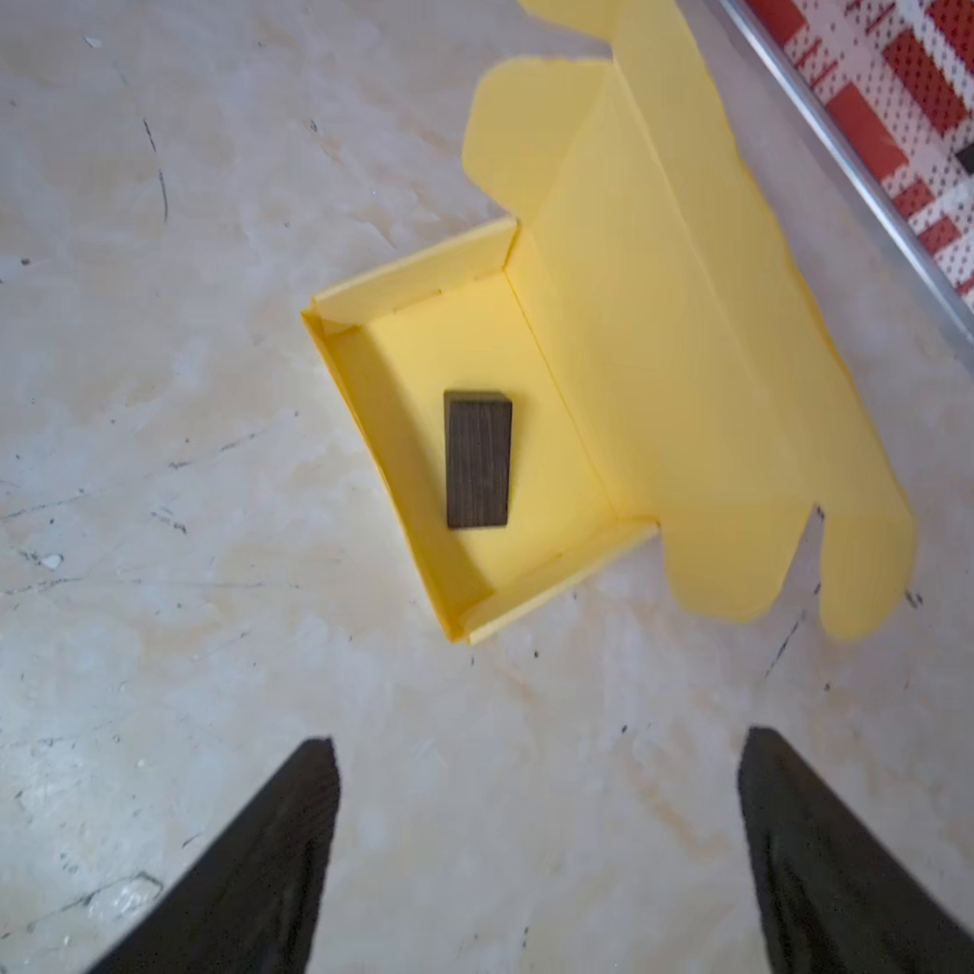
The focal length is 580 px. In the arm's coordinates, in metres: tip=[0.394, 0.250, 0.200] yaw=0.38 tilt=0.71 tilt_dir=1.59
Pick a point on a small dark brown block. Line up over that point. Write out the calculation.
Small dark brown block: at (478, 410)
Spot straight below the gripper: (409, 635)
Error right in the picture ≈ 0.025 m
Error up in the picture ≈ 0.097 m
Picture right, in the arm's axes = (cos(yaw), sin(yaw)) = (cos(0.38), sin(0.38)) = (0.929, 0.371)
Picture up, in the arm's axes = (-sin(yaw), cos(yaw)) = (-0.371, 0.929)
Move = error right * picture right + error up * picture up = 0.025 * (0.929, 0.371) + 0.097 * (-0.371, 0.929) = (-0.013, 0.099) m
Target = tip + move = (0.394, 0.250) + (-0.013, 0.099) = (0.381, 0.349) m
Distance to move = sqrt((-0.013)^2 + 0.099^2) = 0.100 m
Lined up to begin with (within 0.02 m)? 0.100 >= 0.02, so no
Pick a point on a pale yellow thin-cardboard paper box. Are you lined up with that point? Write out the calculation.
Pale yellow thin-cardboard paper box: at (627, 306)
Spot straight below the gripper: (409, 635)
Error right in the picture ≈ 0.066 m
Error up in the picture ≈ 0.119 m
Picture right, in the arm's axes = (cos(yaw), sin(yaw)) = (cos(0.38), sin(0.38)) = (0.929, 0.371)
Picture up, in the arm's axes = (-sin(yaw), cos(yaw)) = (-0.371, 0.929)
Move = error right * picture right + error up * picture up = 0.066 * (0.929, 0.371) + 0.119 * (-0.371, 0.929) = (0.017, 0.135) m
Target = tip + move = (0.394, 0.250) + (0.017, 0.135) = (0.411, 0.385) m
Distance to move = sqrt(0.017^2 + 0.135^2) = 0.136 m
Lined up (within 0.02 m)? 0.136 >= 0.02, so no
